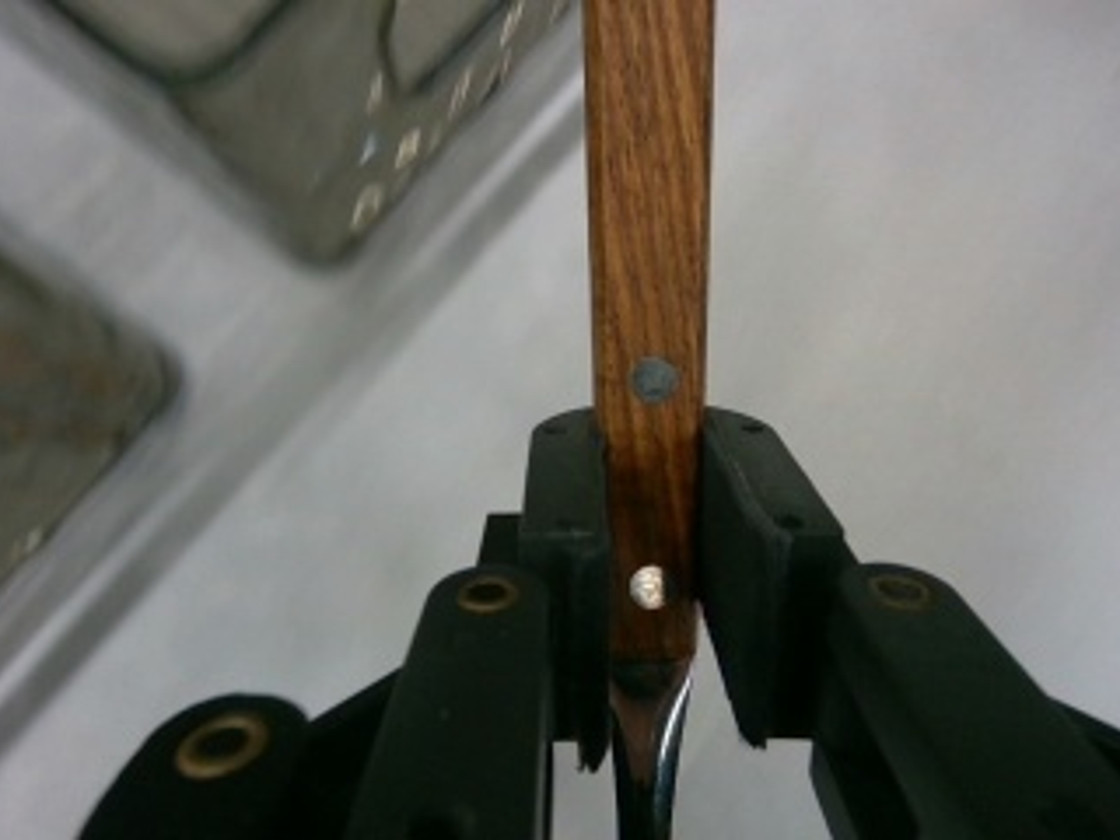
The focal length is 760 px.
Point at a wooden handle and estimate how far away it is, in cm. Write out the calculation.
Position in the image: (649, 36)
Edges: (596, 330), (705, 330)
Size in pixels = 705 - 596 = 109 px
True size ~ 1.2 cm
Distance from the camera = focal length * true size / size in pixels = 760 * 1.2 / 109 = 8.4 cm
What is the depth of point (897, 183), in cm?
19.2
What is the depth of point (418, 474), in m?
0.170
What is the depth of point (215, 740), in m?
0.057
